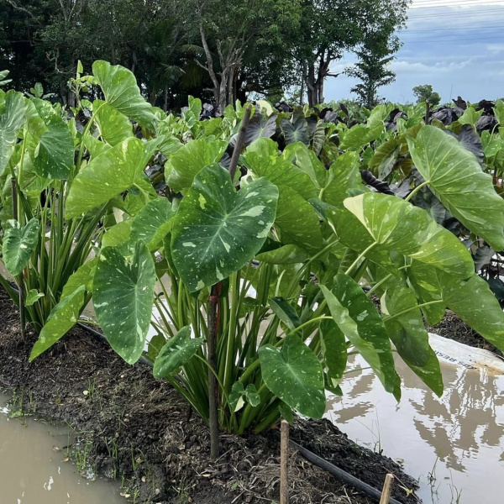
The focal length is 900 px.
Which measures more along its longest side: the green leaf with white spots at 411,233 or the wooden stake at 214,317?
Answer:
The wooden stake.
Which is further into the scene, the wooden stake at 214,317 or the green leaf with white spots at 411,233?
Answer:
The wooden stake.
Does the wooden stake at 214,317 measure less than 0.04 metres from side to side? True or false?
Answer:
True.
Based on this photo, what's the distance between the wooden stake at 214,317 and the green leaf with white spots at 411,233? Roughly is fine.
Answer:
0.7 metres.
